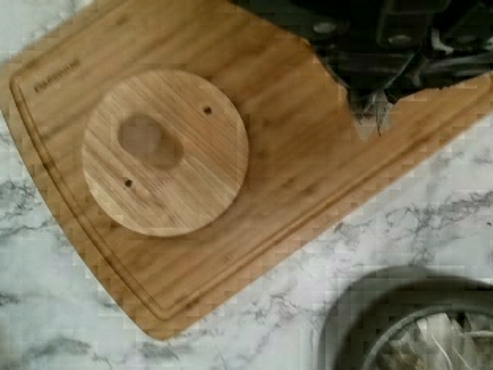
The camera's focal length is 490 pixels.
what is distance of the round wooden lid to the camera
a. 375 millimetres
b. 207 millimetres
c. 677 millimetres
a. 375 millimetres

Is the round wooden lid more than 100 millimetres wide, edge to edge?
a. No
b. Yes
b. Yes

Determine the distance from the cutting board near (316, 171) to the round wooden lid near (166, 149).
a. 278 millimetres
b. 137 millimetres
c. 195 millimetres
b. 137 millimetres

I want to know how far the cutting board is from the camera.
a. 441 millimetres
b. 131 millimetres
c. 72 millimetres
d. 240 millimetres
a. 441 millimetres

